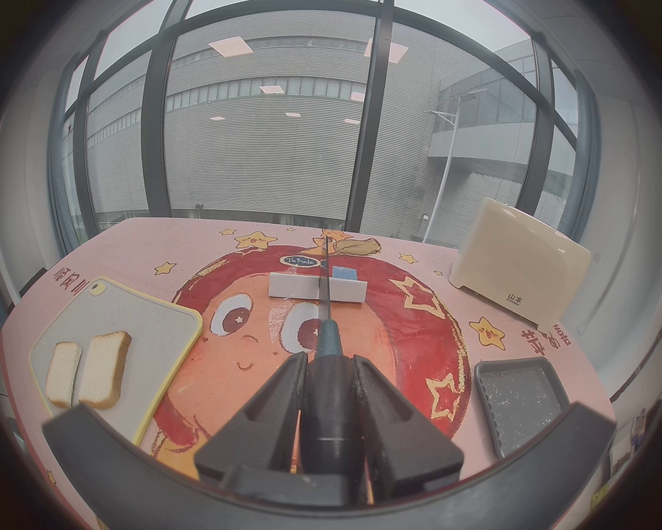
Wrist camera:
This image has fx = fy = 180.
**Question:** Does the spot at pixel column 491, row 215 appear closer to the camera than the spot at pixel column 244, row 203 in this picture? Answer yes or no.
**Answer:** yes

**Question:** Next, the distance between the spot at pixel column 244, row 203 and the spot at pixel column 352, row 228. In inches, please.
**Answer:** approximately 29.1 in

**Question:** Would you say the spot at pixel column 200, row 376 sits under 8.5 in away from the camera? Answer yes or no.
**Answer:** yes

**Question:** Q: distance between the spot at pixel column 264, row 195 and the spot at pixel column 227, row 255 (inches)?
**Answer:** approximately 38.0 in

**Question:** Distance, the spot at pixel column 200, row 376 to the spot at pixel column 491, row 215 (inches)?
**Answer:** approximately 15.6 in

